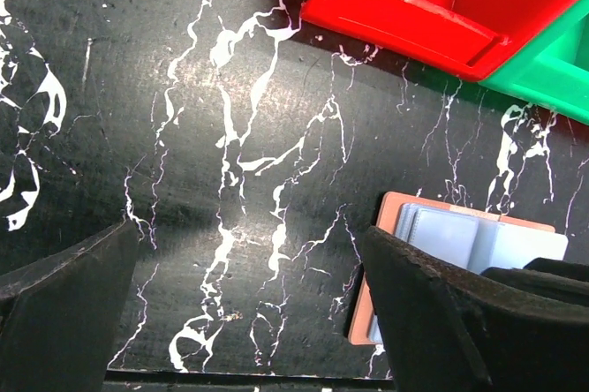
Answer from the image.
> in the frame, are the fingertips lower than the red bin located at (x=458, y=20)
yes
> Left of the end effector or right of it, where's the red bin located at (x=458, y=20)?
right
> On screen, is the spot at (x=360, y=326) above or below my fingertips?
below
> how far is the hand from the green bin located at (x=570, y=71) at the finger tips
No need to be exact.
9 inches
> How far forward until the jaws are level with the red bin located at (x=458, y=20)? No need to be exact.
4 inches
